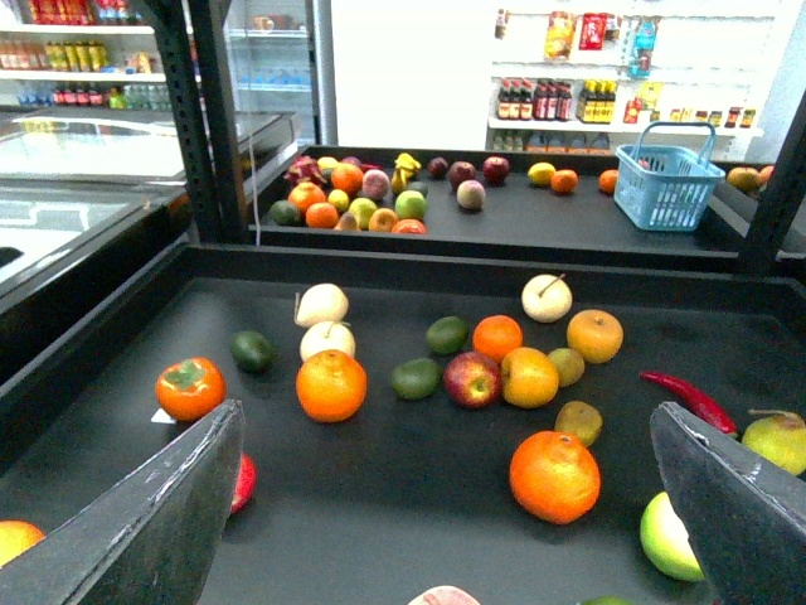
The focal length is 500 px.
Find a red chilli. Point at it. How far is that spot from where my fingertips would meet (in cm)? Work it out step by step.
Where the fingertips would meet: pixel (442, 421), depth ≈ 10.0 cm
Red chilli: pixel (698, 402), depth ≈ 69.7 cm
Forward = object depth − fingertip depth = 69.7 − 10.0 = 59.7 cm
Right of the fingertips ≈ 40.6 cm
Down from the fingertips ≈ 10.9 cm
Straight-line distance = √(forward² + right² + down²) = √(59.7² + 40.6² + 10.9²) = 73.0 cm
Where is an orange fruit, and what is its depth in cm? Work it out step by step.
Position in the image: (556, 478)
Edges: (520, 505), (589, 449)
Span in pixels = √((589 − 520)² + (505 − 449)²) = 89 px
True span ≈ 9.8 cm
Depth = focal length × true span ÷ span in pixels = 500 × 9.8 ÷ 89 = 55.1 cm
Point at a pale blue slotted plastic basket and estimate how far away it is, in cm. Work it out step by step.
Position in the image: (664, 194)
Edges: (619, 175), (723, 178)
Span in pixels = √((723 − 619)² + (178 − 175)²) = 104 px
True span ≈ 25.3 cm
Depth = focal length × true span ÷ span in pixels = 500 × 25.3 ÷ 104 = 121.6 cm
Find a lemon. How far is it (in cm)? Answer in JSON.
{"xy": [542, 170], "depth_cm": 156.0}
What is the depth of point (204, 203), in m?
0.993
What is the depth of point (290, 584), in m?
0.504
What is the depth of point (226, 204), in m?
1.033
